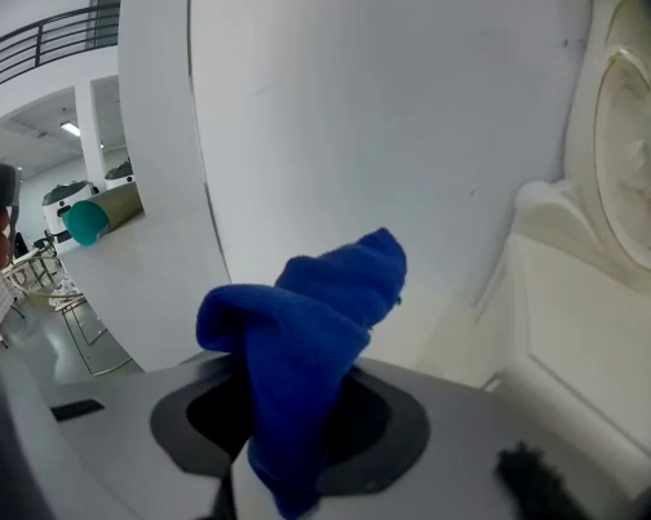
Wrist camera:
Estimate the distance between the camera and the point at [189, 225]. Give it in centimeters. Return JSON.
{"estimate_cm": 62.8}
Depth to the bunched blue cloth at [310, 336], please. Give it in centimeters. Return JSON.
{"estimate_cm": 6.2}
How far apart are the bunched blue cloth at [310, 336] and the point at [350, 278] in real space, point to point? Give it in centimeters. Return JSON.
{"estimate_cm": 2.8}
